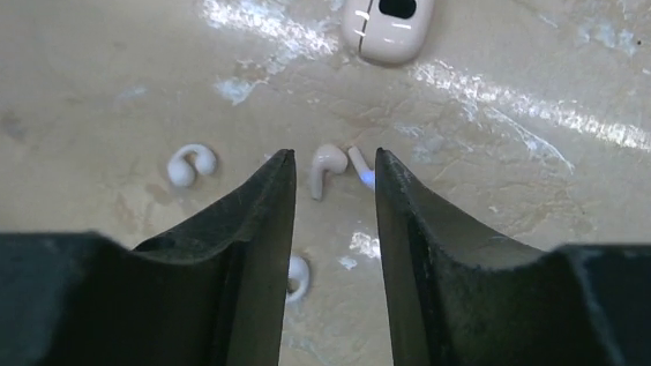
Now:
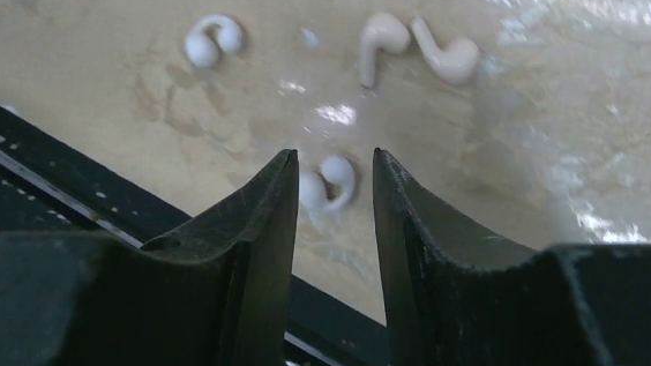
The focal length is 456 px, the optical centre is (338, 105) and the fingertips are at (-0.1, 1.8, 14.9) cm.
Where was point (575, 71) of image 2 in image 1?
[466, 181]
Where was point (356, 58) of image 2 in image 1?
[307, 177]
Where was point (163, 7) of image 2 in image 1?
[145, 136]
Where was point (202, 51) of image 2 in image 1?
[181, 173]
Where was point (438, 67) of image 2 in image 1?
[369, 182]
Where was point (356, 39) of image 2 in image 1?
[307, 163]
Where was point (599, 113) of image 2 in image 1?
[485, 212]
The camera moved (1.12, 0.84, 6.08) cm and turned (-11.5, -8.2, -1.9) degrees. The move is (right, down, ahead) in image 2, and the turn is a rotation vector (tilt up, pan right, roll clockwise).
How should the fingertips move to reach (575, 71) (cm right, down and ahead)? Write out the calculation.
Same point in image 1: (466, 181)
Lens distortion: small
Corrected for the turn = (466, 181) rotated by (11.5, 8.2, 1.9) degrees = (536, 96)
Disparity in x = 536 - 575 = -39 px
Pixels from centre = 536 - 338 = 198 px
Depth = (focal length × move right - pixels from centre × move ahead) / disparity = (456 × 1.12 - 198 × 6.08) / (-39) = (510.72 - 1203.84) / (-39) = -693.12 / (-39) = 17.8 cm
Right of the camera = (x - centre x) × depth / focal length = (575 - 338) × 17.8 / 456 = 9.3 cm
Down from the camera = (y - centre y) × depth / focal length = (71 - 105) × 17.8 / 456 = -1.3 cm
Offset = (right, down, depth) - fingertips = (9.3, -1.3, 17.8) - (-0.1, 1.8, 14.9) = (9.4, -3.1, 2.9) cm
Would closing now pinch that exact spot? no
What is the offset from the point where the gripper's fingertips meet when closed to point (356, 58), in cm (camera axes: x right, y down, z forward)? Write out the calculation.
Same point in image 1: (307, 177)
Lens distortion: small
Corrected for the turn = (307, 177) rotated by (11.5, 8.2, 1.9) degrees = (372, 85)
Disparity in y = 85 - 58 = 27 px
Pixels from centre = 85 - 105 = -20 px
Depth = (focal length × move down - pixels from centre × move ahead) / disparity = (456 × 0.84 - (-20) × 6.08) / 27 = (383.04 - (-121.6)) / 27 = 504.64 / 27 = 18.7 cm
Right of the camera = (x - centre x) × depth / focal length = (356 - 338) × 18.7 / 456 = 0.7 cm
Down from the camera = (y - centre y) × depth / focal length = (58 - 105) × 18.7 / 456 = -1.9 cm
Offset = (right, down, depth) - fingertips = (0.7, -1.9, 18.7) - (-0.1, 1.8, 14.9) = (0.8, -3.7, 3.8) cm
Would closing now pinch that exact spot? no
